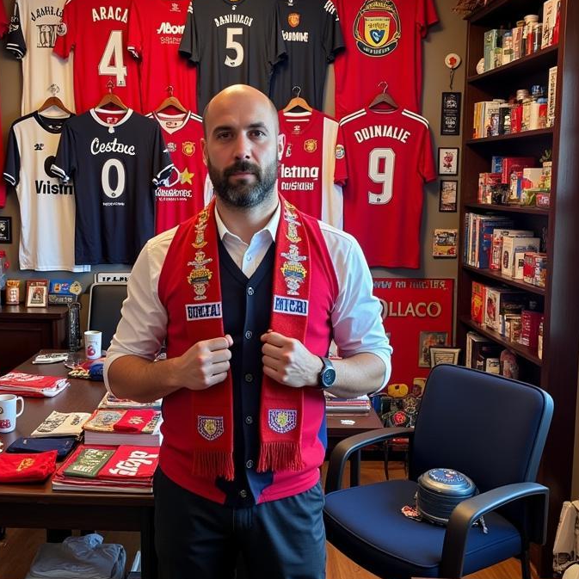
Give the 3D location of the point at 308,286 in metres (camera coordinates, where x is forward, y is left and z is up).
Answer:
(1.68, -0.04, 0.01)

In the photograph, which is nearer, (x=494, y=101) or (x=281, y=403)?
(x=281, y=403)

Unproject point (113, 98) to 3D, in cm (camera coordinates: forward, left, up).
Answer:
(411, 103, 112)

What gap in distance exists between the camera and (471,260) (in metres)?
4.19

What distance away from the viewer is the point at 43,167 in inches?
164

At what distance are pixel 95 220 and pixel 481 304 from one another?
2.28 meters

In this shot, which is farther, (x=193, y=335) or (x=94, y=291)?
(x=94, y=291)

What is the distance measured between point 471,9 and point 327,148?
3.54 feet

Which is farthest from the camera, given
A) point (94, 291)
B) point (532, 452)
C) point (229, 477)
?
point (94, 291)

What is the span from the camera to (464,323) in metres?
4.33

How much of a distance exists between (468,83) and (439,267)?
1101mm

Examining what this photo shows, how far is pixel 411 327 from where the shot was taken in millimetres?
4445

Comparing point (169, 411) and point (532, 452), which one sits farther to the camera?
point (532, 452)

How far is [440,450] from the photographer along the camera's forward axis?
2.61 meters

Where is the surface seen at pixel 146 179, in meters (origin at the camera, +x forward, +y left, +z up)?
(4.15, 0.84, 0.65)

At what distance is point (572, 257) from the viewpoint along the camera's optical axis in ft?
10.4

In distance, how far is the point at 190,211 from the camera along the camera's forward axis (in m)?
4.28

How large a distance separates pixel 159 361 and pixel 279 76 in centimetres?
299

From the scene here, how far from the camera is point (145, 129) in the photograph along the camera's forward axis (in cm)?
413

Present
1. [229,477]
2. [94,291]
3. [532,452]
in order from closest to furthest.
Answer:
[229,477], [532,452], [94,291]

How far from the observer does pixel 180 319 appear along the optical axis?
1665mm

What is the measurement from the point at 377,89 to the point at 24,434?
294 centimetres

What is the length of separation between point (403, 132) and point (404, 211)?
46 centimetres
